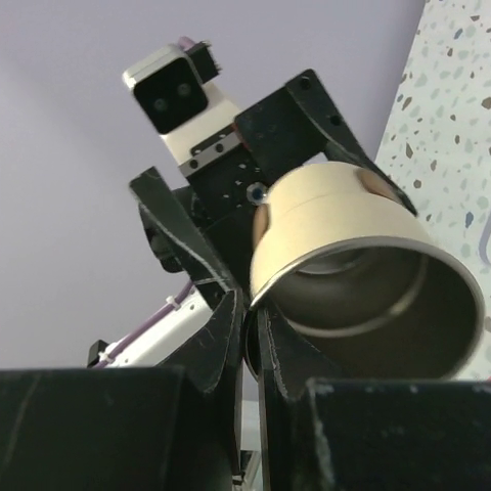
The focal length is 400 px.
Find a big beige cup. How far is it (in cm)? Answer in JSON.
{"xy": [350, 266], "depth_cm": 18.0}
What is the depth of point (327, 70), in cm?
70.7
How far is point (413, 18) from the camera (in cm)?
71.1
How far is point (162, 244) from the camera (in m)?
0.33
